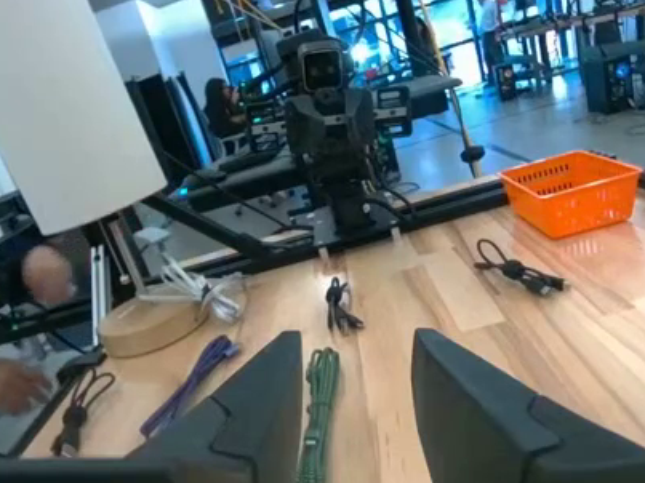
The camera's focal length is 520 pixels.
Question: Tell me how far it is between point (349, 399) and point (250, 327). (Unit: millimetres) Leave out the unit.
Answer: 215

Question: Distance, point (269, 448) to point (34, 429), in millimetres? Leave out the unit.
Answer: 565

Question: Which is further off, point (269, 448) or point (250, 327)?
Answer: point (250, 327)

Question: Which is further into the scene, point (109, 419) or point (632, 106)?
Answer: point (632, 106)

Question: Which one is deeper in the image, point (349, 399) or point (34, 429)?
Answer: point (34, 429)

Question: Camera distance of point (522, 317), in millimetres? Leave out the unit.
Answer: 462

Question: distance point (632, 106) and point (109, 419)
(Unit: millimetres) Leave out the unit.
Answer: 5142

